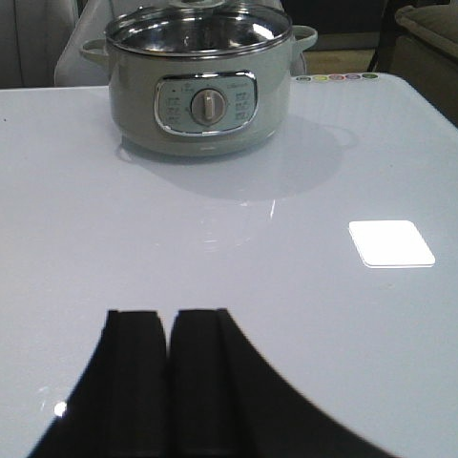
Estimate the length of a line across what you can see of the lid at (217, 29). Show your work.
True size ≈ 23.0 cm
Endpoints: (106, 36), (291, 26)
Apparent size = √((291 − 106)² + (36 − 26)²) = 185 px
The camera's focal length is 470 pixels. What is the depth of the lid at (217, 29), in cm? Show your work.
Depth = focal length × true size ÷ apparent size = 470 × 23.0 ÷ 185 = 58.4 cm
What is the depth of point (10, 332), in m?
0.40
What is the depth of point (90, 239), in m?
0.49
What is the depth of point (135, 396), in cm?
8.4
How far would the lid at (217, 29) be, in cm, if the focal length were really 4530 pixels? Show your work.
Depth = focal length × true size ÷ apparent size = 4530 × 23.0 ÷ 185 = 563.2 cm
